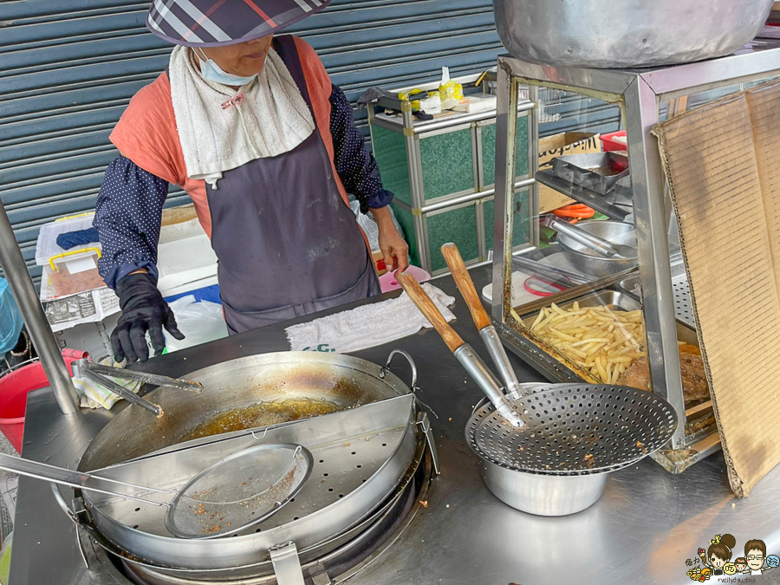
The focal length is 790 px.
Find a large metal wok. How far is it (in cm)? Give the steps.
Position in the image: (237, 396)
Endpoints: (84, 453), (380, 367)
Size in the image = sqrt((380 - 84)**2 + (453 - 367)**2) = 308 px
Actual size ~ 54.9 cm
Depth = focal length * actual size / size in the image = 790 * 54.9 / 308 = 140.8 cm
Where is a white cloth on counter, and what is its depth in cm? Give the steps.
Position in the image: (367, 324)
Endpoints: (290, 343), (453, 302)
Size in the image = sqrt((453 - 290)**2 + (343 - 302)**2) = 168 px
Actual size ~ 35.8 cm
Depth = focal length * actual size / size in the image = 790 * 35.8 / 168 = 168.3 cm
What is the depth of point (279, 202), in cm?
190.8
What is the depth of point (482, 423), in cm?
114.8
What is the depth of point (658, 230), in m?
1.08
